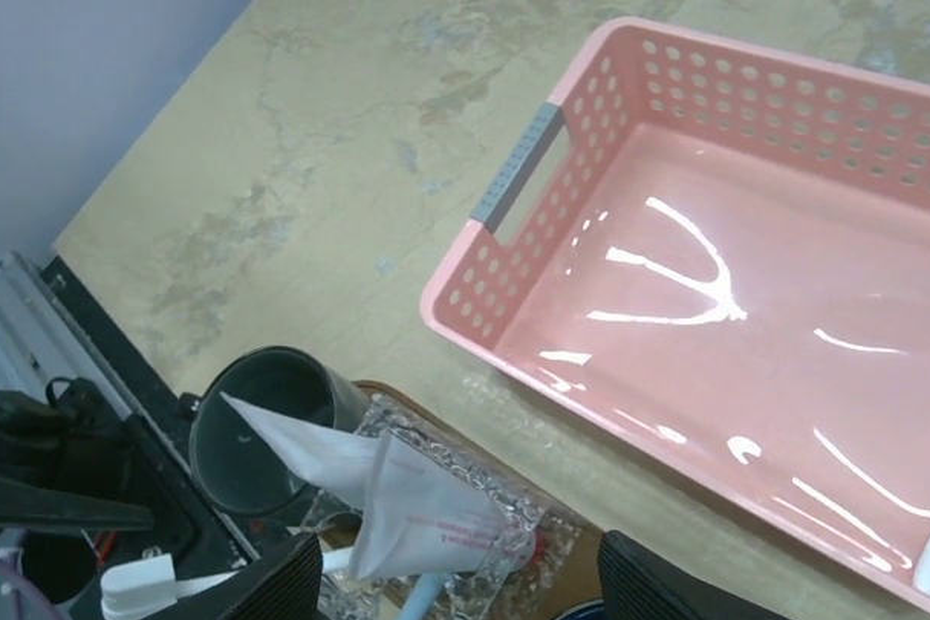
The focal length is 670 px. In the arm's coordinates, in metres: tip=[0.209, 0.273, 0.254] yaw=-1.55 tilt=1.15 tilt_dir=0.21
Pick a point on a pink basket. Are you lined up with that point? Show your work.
Pink basket: at (812, 228)
Where the gripper would land if lowered straight down: (628, 595)
Offset right in the picture ≈ 0.124 m
Offset up in the picture ≈ 0.196 m
Picture right, in the arm's axes = (cos(yaw), sin(yaw)) = (cos(-1.55), sin(-1.55)) = (0.021, -1.000)
Picture up, in the arm's axes = (-sin(yaw), cos(yaw)) = (1.000, 0.021)
Move = offset right × picture right + offset up × picture up = 0.124 × (0.021, -1.000) + 0.196 × (1.000, 0.021) = (0.199, -0.120) m
New position = tip + move = (0.209, 0.273) + (0.199, -0.120) = (0.408, 0.153) m
Length of the move = √(0.199² + (-0.120)²) = 0.232 m
Lined up (within 0.02 m)? 0.232 ≥ 0.02, so no
